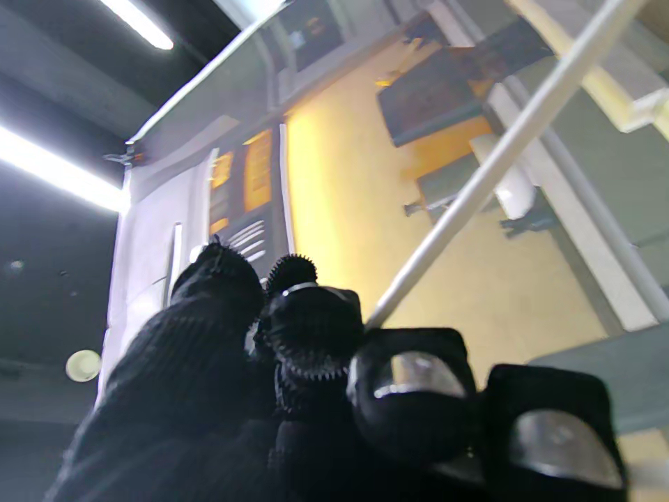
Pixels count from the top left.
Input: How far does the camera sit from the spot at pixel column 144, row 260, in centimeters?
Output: 88.1 cm
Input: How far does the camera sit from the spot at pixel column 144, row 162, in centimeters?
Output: 107.0 cm
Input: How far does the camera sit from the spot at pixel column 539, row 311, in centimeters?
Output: 41.7 cm
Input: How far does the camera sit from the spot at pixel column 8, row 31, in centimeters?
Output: 268.2 cm
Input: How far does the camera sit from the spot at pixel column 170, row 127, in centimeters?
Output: 105.8 cm
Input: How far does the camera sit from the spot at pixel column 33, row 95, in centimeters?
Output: 278.1 cm
